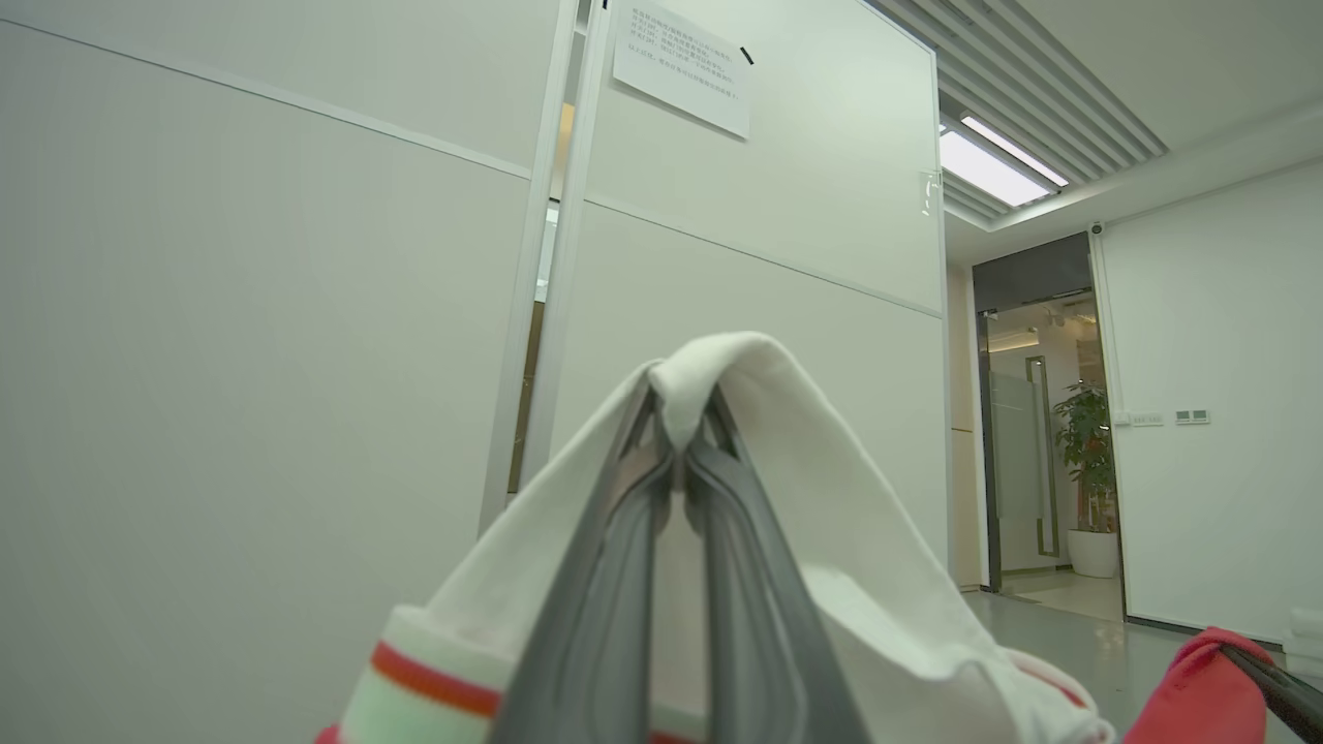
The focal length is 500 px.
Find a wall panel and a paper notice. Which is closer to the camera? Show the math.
Wall panel: at (259, 311), depth ≈ 58.1 cm
Paper notice: at (681, 68), depth ≈ 91.8 cm
Depths: 58.1 < 91.8
Answer: wall panel
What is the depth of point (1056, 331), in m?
3.612
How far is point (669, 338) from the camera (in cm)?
84.2
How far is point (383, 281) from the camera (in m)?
0.648
